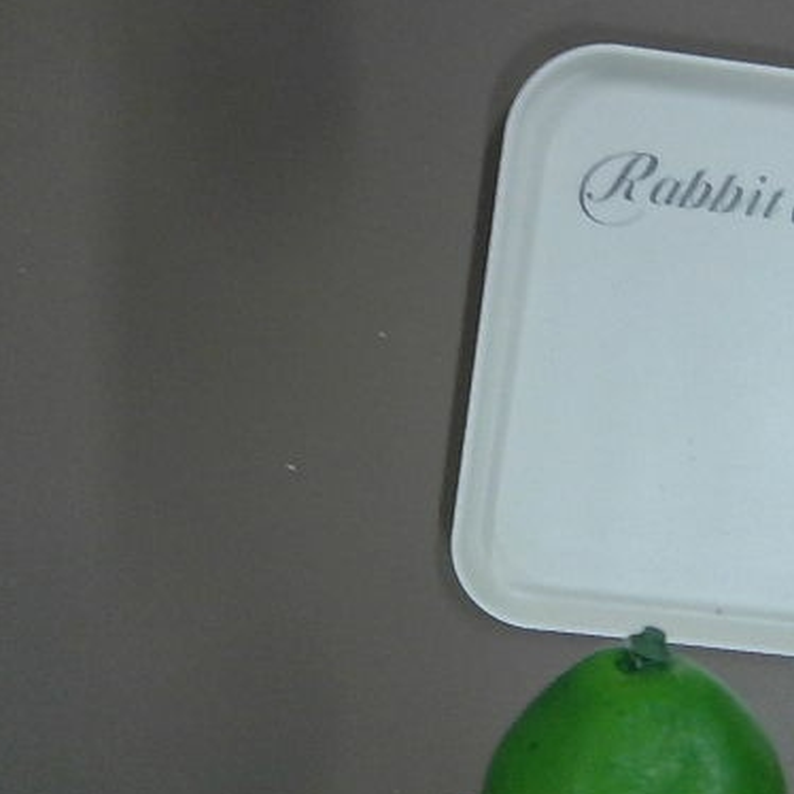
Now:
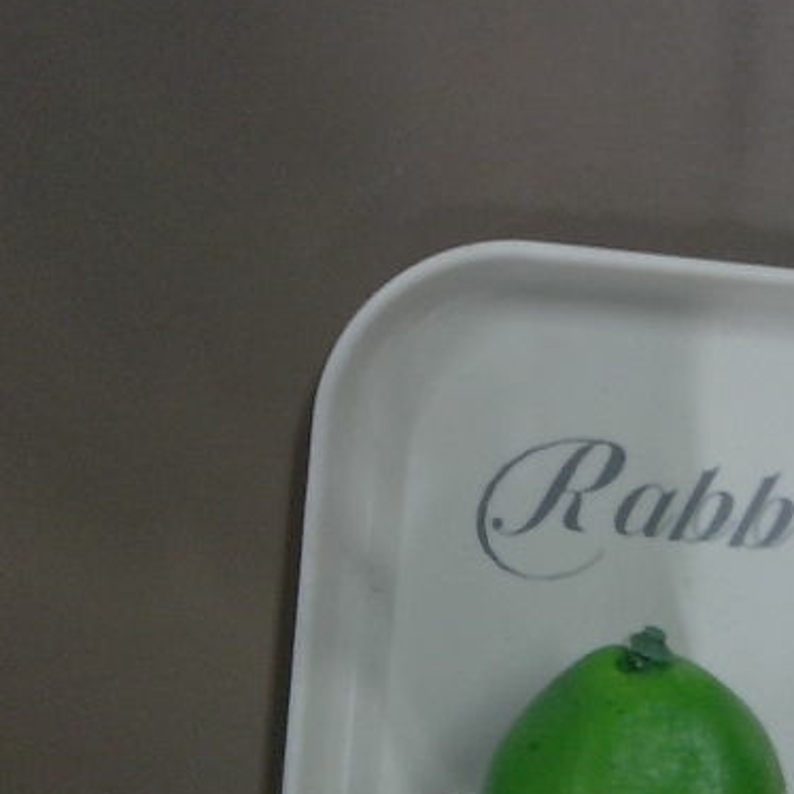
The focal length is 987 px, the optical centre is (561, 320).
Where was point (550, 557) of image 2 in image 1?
[616, 213]
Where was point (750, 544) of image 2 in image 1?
[719, 210]
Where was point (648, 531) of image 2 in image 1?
[667, 202]
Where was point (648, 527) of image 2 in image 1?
[667, 199]
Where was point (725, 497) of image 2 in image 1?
[707, 185]
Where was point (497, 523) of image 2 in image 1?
[589, 195]
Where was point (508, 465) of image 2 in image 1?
[597, 165]
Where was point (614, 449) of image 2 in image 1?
[652, 158]
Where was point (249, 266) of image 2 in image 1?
[464, 55]
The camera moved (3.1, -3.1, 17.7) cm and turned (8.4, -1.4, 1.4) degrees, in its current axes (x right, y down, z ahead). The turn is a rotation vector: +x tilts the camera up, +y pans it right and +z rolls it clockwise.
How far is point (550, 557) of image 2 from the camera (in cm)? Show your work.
Match in image 1: (616, 213)
Lens distortion: small
Without the rotation = (616, 213) rotated by (-8.4, 1.4, -1.4) degrees = (639, 356)
Shift in y = 356 − 557 = -201 px
Pixels from centre = 356 − 320 = 36 px
Depth = (focal length × move down − pixels from centre × move ahead) ÷ shift = (987 × (-3.1) − 36 × 17.7) ÷ (-201) = (-3059.7 − 637.2) ÷ (-201) = -3696.9 ÷ (-201) = 18.4 cm
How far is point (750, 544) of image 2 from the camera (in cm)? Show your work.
Match in image 1: (719, 210)
Lens distortion: small
Without the rotation = (719, 210) rotated by (-8.4, 1.4, -1.4) degrees = (742, 351)
Shift in y = 351 − 544 = -193 px
Pixels from centre = 351 − 320 = 31 px
Depth = (focal length × move down − pixels from centre × move ahead) ÷ shift = (987 × (-3.1) − 31 × 17.7) ÷ (-193) = (-3059.7 − 548.7) ÷ (-193) = -3608.4 ÷ (-193) = 18.7 cm
